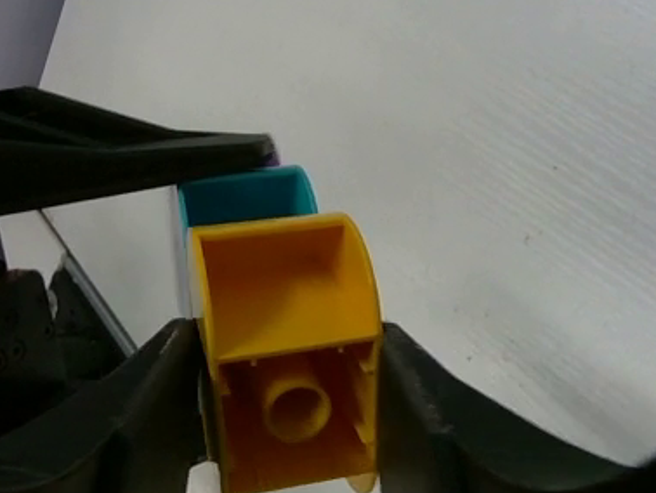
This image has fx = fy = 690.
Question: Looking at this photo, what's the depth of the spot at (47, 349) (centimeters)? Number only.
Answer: 20.6

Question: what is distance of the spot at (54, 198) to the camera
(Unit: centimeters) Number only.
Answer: 14.4

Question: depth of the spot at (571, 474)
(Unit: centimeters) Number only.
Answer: 6.8

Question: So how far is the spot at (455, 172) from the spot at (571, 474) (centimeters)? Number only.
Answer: 30.3

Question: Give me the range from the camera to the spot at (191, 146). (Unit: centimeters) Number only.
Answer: 15.8

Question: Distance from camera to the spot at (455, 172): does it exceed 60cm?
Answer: No

